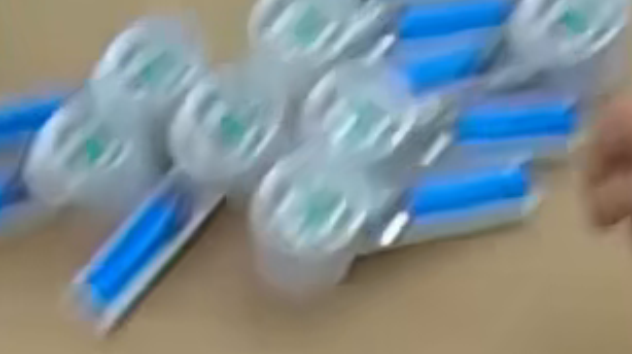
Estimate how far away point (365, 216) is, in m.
0.769
